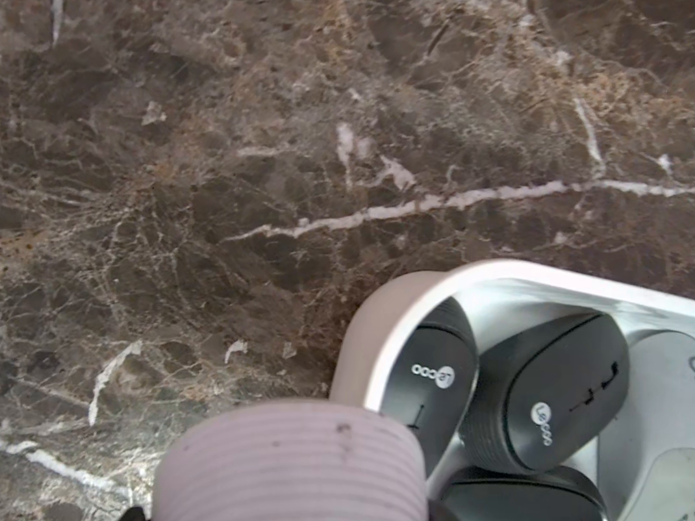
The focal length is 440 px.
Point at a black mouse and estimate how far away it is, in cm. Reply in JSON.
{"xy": [554, 375], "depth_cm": 19.7}
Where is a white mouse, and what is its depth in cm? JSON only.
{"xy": [679, 451], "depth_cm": 20.9}
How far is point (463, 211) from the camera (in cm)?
21.2
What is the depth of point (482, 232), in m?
0.215
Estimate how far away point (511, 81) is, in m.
0.208
